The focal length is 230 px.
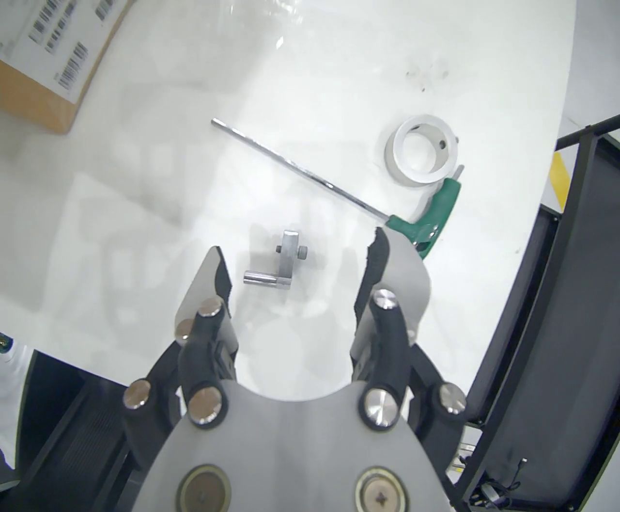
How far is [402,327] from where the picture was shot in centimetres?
7.4

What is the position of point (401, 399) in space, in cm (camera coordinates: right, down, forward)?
(2.8, 4.2, 6.2)

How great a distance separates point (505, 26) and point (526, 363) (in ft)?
1.704

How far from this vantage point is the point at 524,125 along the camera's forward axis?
0.176m

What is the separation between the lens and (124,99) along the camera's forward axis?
167 millimetres

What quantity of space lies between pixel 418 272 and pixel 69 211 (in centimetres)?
24.3

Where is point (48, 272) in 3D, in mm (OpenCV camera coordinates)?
(-202, 18, 172)

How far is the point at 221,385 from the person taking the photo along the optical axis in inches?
2.49

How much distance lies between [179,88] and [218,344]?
0.188 m

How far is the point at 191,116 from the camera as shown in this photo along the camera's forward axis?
0.169 meters

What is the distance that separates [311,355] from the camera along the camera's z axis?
7.18 inches

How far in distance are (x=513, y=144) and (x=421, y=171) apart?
0.088m

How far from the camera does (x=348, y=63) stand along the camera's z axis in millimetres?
170

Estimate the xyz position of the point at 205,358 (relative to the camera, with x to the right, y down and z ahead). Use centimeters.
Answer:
(-3.0, 3.4, 7.1)

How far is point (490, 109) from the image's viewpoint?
0.175 meters

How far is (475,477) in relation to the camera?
394mm

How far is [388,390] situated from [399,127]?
6.55 inches

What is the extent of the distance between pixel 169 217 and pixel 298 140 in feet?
0.369
